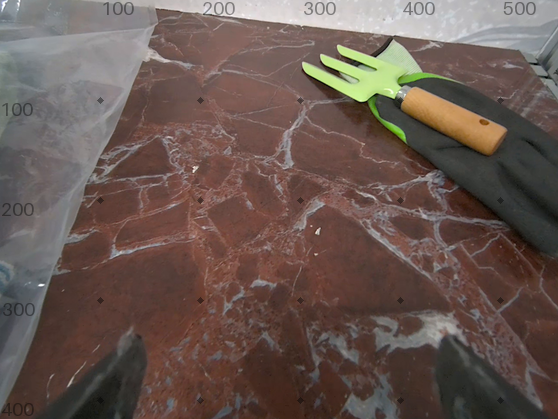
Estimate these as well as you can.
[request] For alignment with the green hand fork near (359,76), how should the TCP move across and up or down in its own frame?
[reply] Right: 6.7 centimetres, up: 4.4 centimetres.
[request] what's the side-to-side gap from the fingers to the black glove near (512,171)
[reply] Right: 16.0 centimetres.
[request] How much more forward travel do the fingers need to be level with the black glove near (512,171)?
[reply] Roughly 13.1 centimetres.
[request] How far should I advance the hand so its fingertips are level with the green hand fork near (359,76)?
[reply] Roughly 24.3 centimetres.
